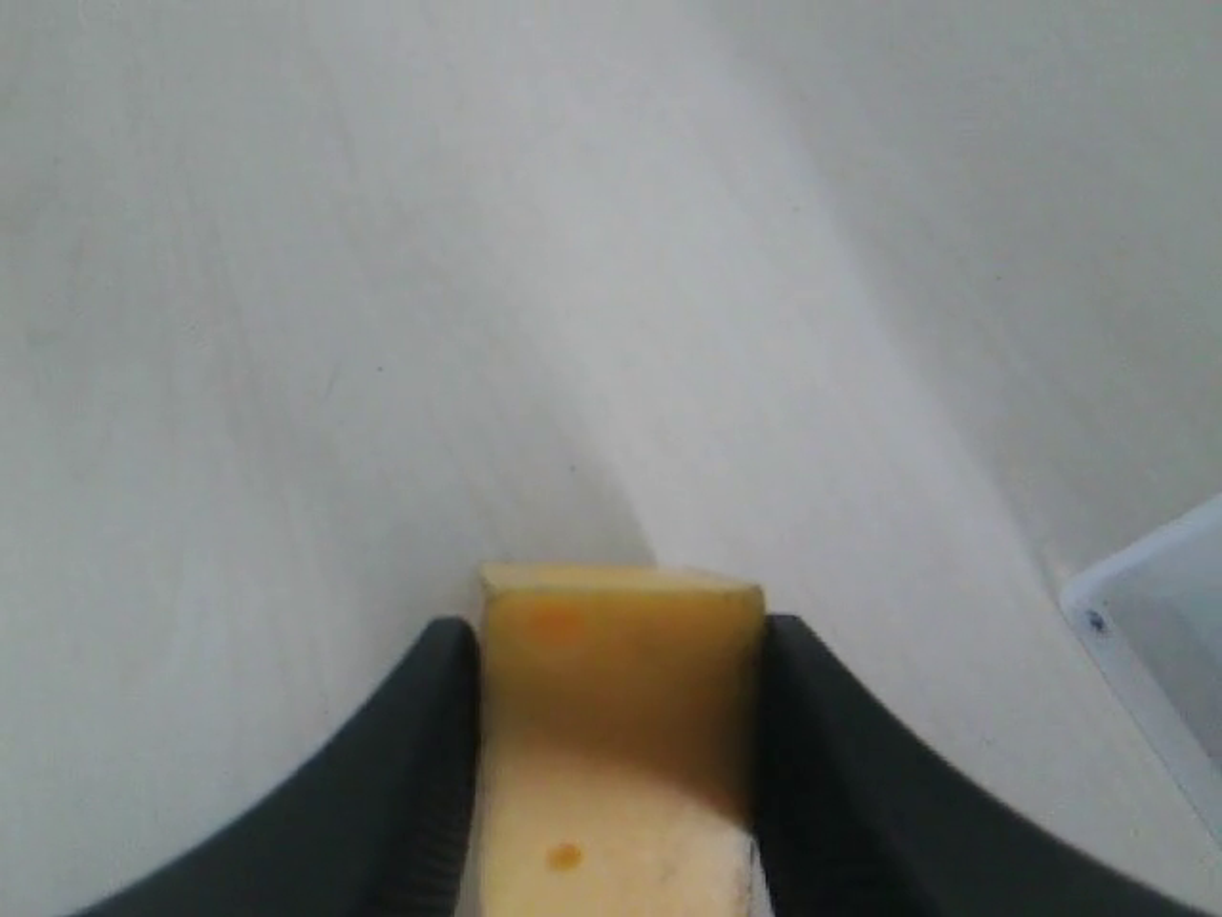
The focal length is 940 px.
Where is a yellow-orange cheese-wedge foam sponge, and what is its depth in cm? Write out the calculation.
Pixel: (617, 667)
Edge pixels: (484, 740), (750, 743)
Span in pixels = √((750 − 484)² + (743 − 740)²) = 266 px
Physical span ≈ 2.9 cm
Distance from the camera = focal length × physical span / span in pixels = 940 × 2.9 / 266 = 10.2 cm
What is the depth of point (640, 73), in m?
0.208
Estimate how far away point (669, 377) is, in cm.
17.4
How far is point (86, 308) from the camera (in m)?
0.158
